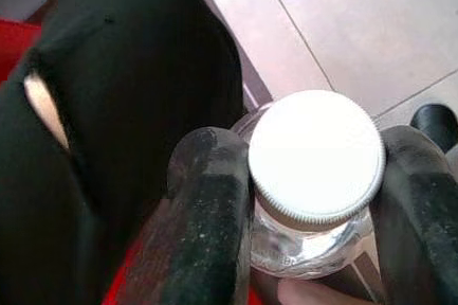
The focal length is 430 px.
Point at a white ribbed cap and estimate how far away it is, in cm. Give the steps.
Location: (316, 149)
Edges: (268, 109), (365, 206)
Size in the image = √((365 - 268)² + (206 - 109)²) = 137 px
Physical size ≈ 2.9 cm
Distance = focal length · physical size / size in the image = 430 · 2.9 / 137 = 9.1 cm
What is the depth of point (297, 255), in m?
0.122
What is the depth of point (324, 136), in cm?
8.8
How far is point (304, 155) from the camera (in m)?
0.086
